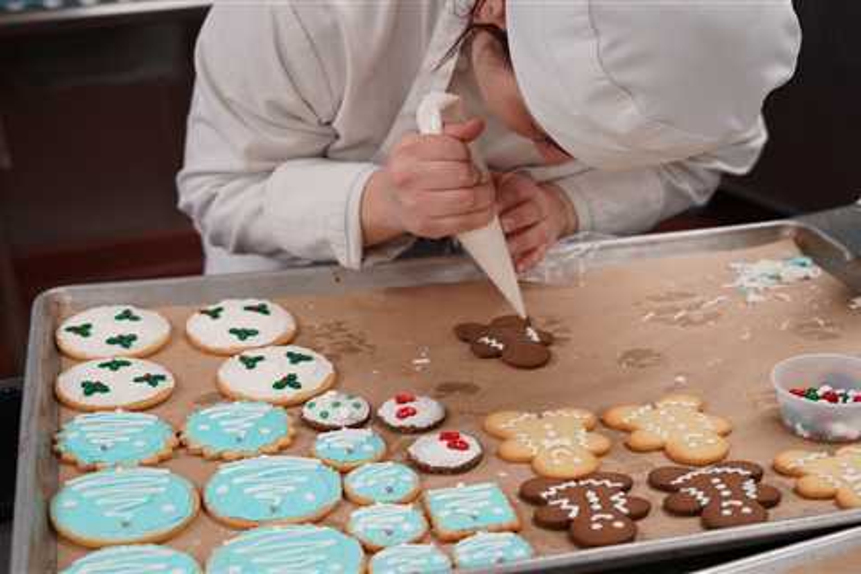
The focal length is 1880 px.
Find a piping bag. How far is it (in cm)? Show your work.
Position in the image: (490, 234)
Endpoints: (431, 92), (524, 318)
Apparent size = √((524 - 431)² + (318 - 92)²) = 244 px
Real size ≈ 20.1 cm
Depth = focal length · real size / apparent size = 1880 · 20.1 / 244 = 154.9 cm
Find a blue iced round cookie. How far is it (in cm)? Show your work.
Position in the image: (124, 506)
Endpoints: (51, 513), (198, 499)
Apparent size = √((198 - 51)² + (513 - 499)²) = 148 px
Real size ≈ 10.4 cm
Depth = focal length · real size / apparent size = 1880 · 10.4 / 148 = 132.1 cm
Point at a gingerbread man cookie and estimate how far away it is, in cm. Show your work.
Position in the image: (716, 494)
Endpoints: (650, 483), (779, 501)
Apparent size = √((779 - 650)² + (501 - 483)²) = 130 px
Real size ≈ 9.2 cm
Depth = focal length · real size / apparent size = 1880 · 9.2 / 130 = 133.0 cm
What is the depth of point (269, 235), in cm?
164.6
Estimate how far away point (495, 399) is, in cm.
147.8
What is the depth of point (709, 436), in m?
1.408
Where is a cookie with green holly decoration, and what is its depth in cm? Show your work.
Position in the image: (115, 384)
Endpoints: (54, 388), (174, 381)
Apparent size = √((174 - 54)² + (388 - 381)²) = 120 px
Real size ≈ 9.4 cm
Depth = focal length · real size / apparent size = 1880 · 9.4 / 120 = 147.3 cm
